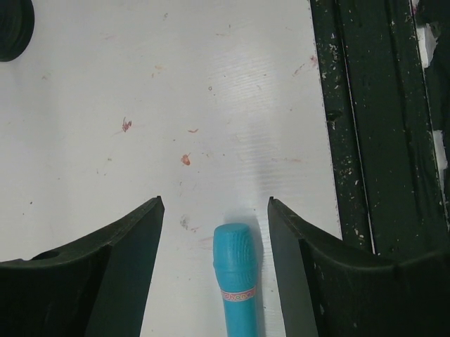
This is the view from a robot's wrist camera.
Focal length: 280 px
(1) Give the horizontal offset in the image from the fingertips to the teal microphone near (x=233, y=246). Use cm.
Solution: Right 1.3 cm.
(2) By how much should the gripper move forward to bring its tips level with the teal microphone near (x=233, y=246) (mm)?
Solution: 36 mm.
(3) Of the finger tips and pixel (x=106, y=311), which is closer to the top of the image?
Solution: The finger tips.
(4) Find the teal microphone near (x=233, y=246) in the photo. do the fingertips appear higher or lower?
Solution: Higher.
